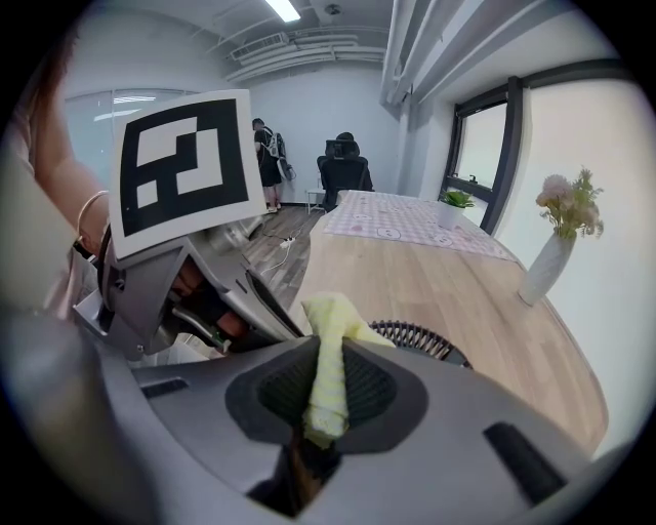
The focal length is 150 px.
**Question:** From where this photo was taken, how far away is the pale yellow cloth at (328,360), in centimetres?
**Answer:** 9.5 cm.

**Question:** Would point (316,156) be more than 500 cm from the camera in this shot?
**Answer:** No.

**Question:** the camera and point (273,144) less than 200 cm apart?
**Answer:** No.

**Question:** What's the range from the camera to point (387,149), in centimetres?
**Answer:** 222.2 cm.

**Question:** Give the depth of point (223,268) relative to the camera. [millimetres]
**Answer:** 63 mm.

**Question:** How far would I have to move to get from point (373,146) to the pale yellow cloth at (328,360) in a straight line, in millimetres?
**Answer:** 3090 mm.

